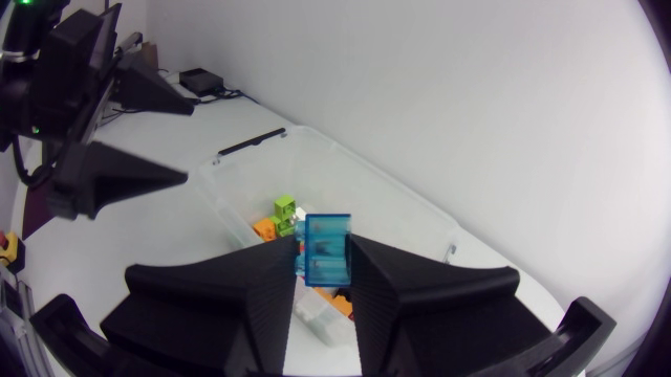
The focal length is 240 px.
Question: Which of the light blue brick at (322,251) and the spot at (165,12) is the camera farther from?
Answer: the spot at (165,12)

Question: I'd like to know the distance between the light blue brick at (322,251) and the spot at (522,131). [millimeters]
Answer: 477 millimeters

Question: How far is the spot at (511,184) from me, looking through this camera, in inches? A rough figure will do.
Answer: 16 inches

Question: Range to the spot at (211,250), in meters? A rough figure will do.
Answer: 0.36 meters

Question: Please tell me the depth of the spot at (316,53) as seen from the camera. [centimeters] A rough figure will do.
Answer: 58 centimeters

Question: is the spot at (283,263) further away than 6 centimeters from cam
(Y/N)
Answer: Y

